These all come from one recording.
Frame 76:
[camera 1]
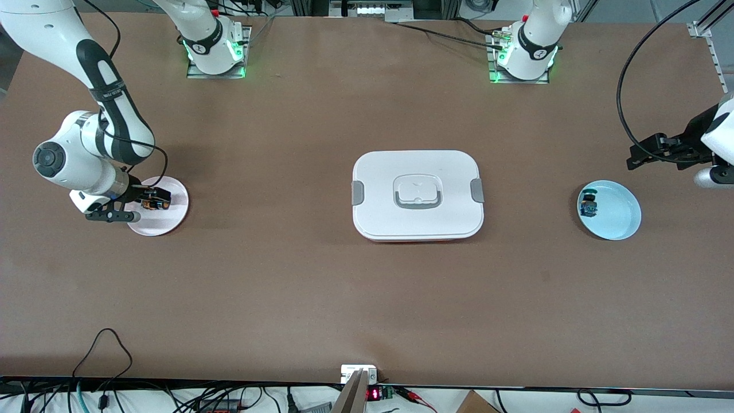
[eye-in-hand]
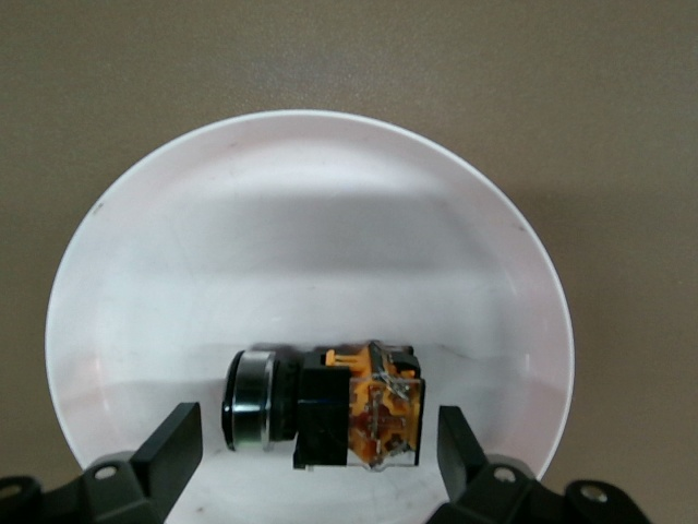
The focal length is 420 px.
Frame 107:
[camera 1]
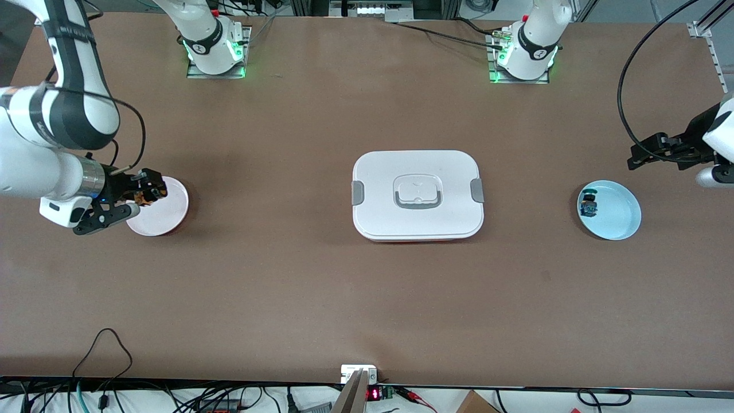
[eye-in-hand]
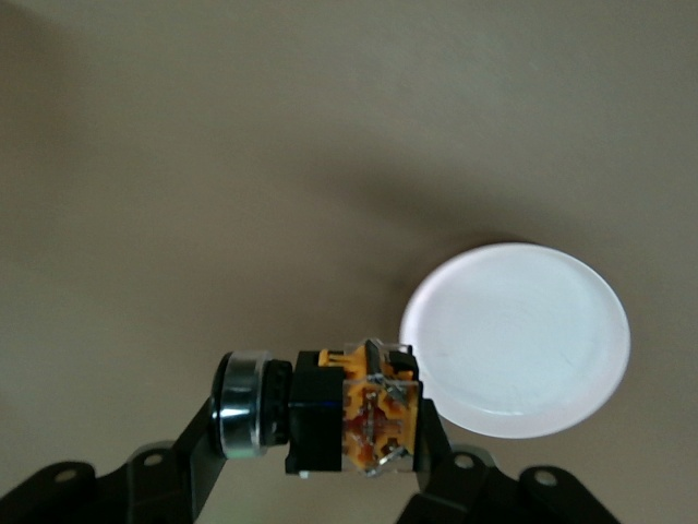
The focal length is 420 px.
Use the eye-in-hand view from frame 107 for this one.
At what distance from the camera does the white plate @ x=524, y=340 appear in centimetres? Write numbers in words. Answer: thirty-seven centimetres
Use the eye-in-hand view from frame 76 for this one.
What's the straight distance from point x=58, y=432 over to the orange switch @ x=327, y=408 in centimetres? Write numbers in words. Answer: thirteen centimetres
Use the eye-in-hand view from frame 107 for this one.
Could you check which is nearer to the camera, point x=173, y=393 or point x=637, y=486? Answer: point x=637, y=486
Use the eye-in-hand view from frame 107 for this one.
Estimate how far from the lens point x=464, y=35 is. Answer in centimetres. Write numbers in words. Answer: thirty-one centimetres
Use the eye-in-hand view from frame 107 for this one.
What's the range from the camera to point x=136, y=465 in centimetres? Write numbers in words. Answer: eleven centimetres
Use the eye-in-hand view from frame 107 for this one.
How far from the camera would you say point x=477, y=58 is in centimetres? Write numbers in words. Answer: thirty-one centimetres
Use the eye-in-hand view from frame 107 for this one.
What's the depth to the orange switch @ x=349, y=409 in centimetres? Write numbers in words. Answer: thirteen centimetres
